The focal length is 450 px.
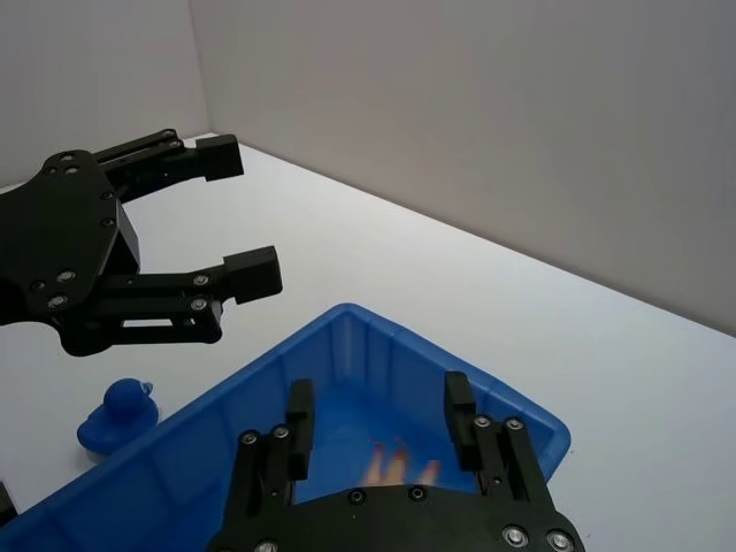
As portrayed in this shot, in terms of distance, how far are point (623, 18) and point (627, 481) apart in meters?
0.364

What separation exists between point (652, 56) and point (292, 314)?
0.388m

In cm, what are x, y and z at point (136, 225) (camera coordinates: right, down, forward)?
(-29.8, -6.6, 58.6)

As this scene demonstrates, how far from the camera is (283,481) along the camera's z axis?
0.127 metres

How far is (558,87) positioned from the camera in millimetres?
433

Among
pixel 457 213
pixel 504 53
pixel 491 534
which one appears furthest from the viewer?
pixel 457 213

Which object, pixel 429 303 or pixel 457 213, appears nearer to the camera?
pixel 429 303

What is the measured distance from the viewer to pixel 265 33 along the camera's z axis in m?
0.671

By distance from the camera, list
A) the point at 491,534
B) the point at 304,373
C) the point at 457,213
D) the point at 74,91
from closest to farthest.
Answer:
1. the point at 491,534
2. the point at 304,373
3. the point at 457,213
4. the point at 74,91

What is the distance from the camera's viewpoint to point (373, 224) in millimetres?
580

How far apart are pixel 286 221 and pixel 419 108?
8.55 inches

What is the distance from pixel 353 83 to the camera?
0.599 metres

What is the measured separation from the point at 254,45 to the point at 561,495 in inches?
27.96

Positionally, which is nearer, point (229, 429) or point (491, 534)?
point (491, 534)

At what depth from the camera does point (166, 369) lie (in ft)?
1.271

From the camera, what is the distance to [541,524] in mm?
101

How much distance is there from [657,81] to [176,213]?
55.9cm

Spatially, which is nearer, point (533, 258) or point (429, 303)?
point (429, 303)

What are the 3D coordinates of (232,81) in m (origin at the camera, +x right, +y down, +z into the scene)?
(-0.230, -0.338, 0.778)

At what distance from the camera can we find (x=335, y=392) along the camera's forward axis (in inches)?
13.97

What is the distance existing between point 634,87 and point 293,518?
1.444ft

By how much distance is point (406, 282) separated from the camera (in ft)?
1.592

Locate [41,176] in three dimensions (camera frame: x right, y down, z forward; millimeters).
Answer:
(-126, -39, 175)
